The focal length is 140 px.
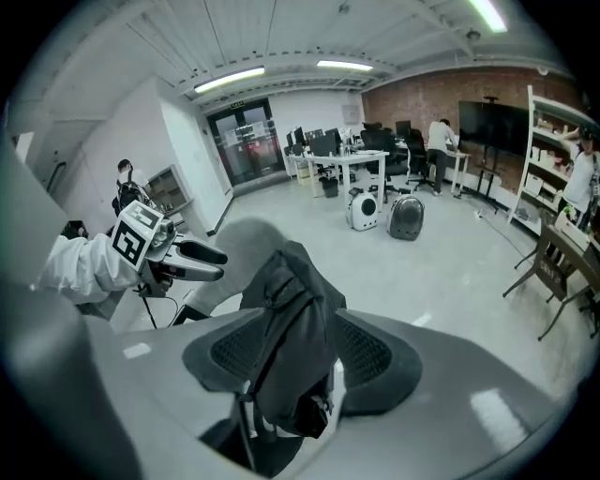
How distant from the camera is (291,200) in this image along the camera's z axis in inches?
101.68

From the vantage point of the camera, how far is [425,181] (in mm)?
1979

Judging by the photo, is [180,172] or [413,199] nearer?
[413,199]

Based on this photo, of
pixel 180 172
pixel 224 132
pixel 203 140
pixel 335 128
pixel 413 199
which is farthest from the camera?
pixel 224 132

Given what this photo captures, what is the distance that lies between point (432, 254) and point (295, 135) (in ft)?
8.947

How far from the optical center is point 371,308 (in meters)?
0.852

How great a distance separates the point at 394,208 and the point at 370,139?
1.352 m

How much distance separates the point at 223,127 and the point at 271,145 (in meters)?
1.431

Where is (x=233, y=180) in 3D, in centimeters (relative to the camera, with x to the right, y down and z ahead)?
(-201.0, -177.4, 373.9)

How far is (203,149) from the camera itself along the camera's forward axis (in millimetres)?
2265

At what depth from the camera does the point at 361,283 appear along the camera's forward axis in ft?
3.345

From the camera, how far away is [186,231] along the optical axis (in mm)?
1644

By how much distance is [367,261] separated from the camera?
1.173 meters

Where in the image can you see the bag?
(291, 357)

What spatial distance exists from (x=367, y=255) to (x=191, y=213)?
2.368 metres

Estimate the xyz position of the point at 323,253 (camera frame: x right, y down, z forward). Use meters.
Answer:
(0.214, 0.129, 1.351)

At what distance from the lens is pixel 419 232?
111.8 cm

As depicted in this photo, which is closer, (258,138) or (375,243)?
(375,243)
